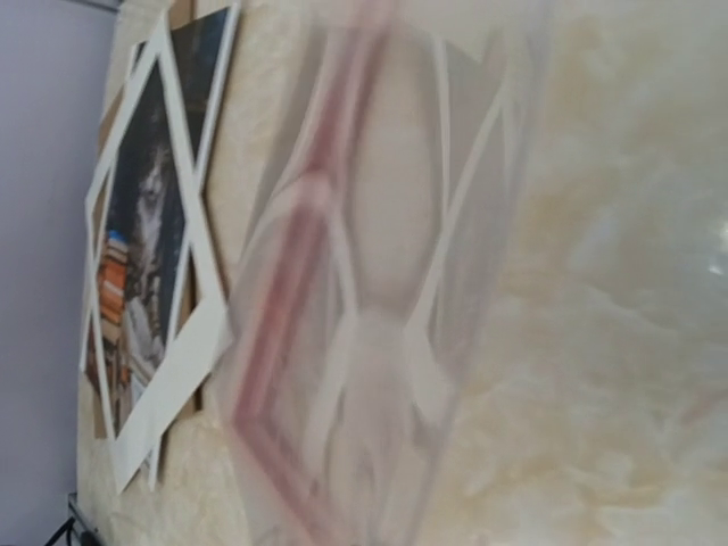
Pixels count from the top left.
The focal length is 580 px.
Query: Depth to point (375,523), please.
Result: Approximately 24.8 centimeters
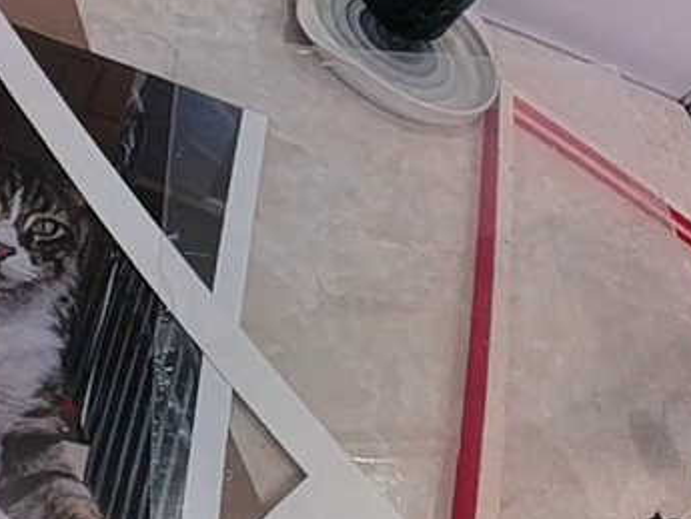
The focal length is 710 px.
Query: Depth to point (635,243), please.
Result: Approximately 60.2 centimeters
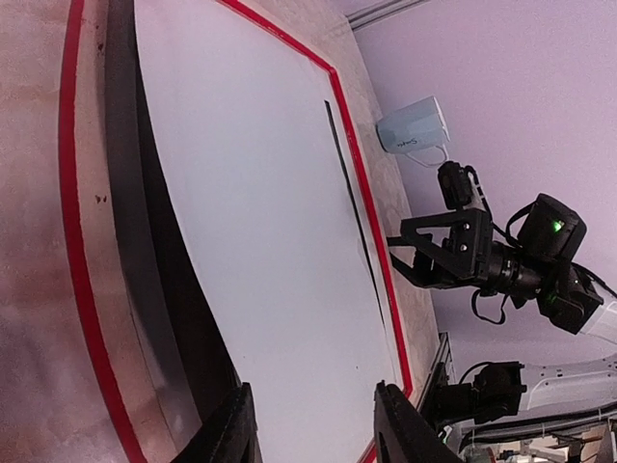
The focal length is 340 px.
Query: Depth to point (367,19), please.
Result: Approximately 67.3 centimeters
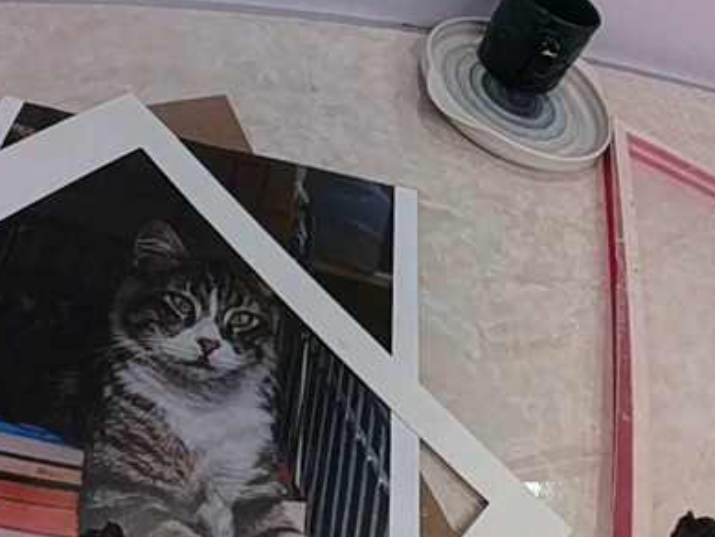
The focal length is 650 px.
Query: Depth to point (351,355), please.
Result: Approximately 36.6 centimeters
